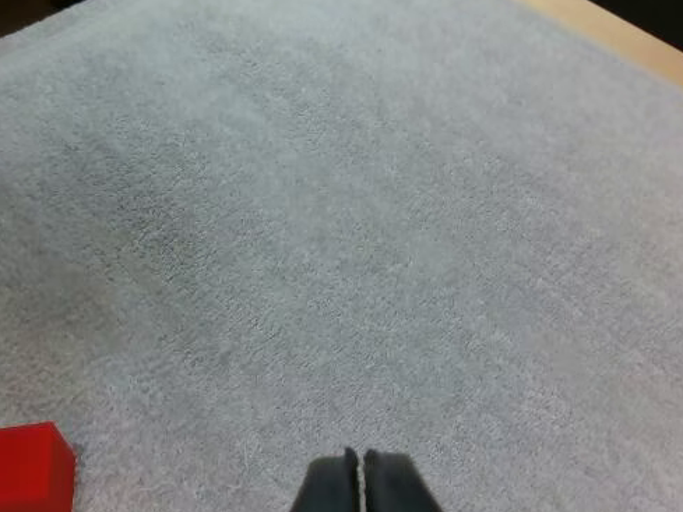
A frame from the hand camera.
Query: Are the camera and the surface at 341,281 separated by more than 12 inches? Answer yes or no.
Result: yes
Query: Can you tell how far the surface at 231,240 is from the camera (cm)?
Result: I'd estimate 53.4 centimetres.
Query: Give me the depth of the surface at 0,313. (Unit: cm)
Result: Approximately 50.3 centimetres.
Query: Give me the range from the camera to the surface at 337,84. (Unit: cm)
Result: That's 62.9 centimetres.
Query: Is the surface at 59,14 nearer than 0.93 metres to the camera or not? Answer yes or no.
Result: yes
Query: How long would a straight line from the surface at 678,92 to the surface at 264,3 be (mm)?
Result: They're about 324 millimetres apart.
